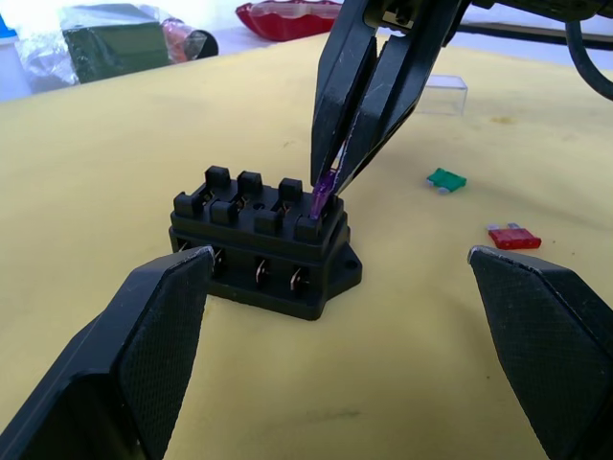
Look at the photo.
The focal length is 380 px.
From where the camera stands, is the point at (500, 307) or the point at (107, 76) closer?
(1) the point at (500, 307) (2) the point at (107, 76)
1
What's the z-distance of the point at (322, 157) from the camera?
(1) 6.5 cm (2) 13.5 cm
2
At what distance from the camera does the point at (528, 388) appear?
(1) 7.7 cm (2) 62.7 cm (3) 31.2 cm (4) 15.5 cm
1
Which is more close to camera, the point at (337, 143) or the point at (526, 124)?
(1) the point at (526, 124) (2) the point at (337, 143)
2
I'm wondering how far the point at (322, 157) is from the point at (526, 124).
(1) 83.8 cm (2) 24.4 cm (3) 36.8 cm (4) 55.6 cm
2
Distance of the point at (251, 273) from the lens?
(1) 14.7 cm (2) 10.0 cm
1
